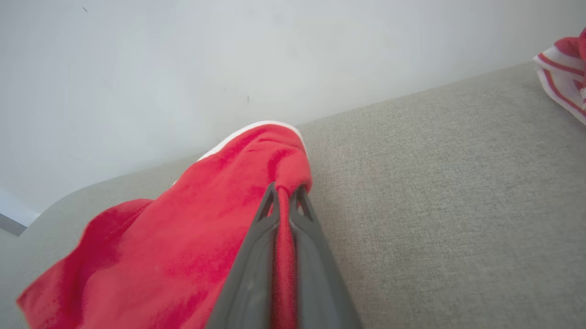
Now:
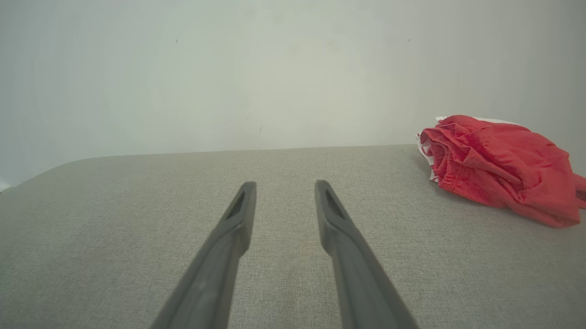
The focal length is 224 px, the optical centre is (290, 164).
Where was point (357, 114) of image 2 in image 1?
[375, 18]
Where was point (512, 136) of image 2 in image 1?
out of view
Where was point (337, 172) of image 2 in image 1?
[341, 176]
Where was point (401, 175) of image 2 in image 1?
[499, 167]
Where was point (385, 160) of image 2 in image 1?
[448, 118]
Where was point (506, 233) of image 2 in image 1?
out of view
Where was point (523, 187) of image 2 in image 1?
out of view
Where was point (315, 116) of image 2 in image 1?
[303, 41]
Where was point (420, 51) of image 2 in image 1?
out of view
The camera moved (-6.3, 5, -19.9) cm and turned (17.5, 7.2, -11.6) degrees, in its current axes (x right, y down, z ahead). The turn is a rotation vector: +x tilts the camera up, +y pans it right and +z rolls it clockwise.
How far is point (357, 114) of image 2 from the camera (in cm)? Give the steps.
In image 1: (375, 18)
Lens distortion: small
Without the rotation = (375, 18) rotated by (-17.5, -7.2, 11.6) degrees = (353, 118)
Shift in x = 353 - 357 = -4 px, too small to triangulate
Estimated depth: about 56.6 cm
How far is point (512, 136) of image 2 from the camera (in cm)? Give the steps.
In image 1: out of view, so can't triangulate
Estimated depth: about 27.6 cm
